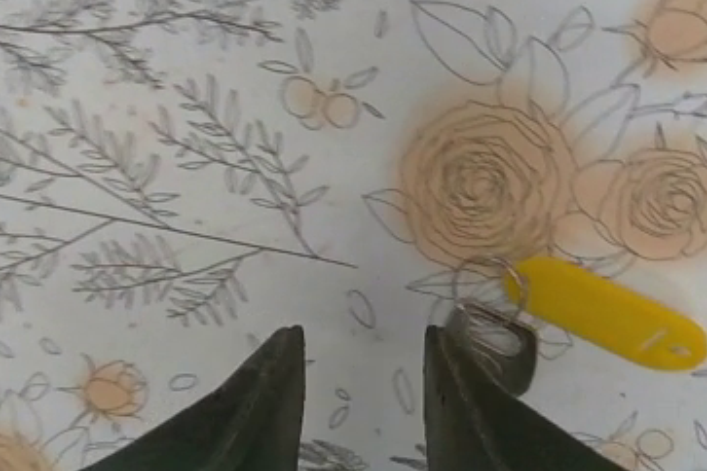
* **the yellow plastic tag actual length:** 5.0cm
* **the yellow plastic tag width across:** 1.5cm
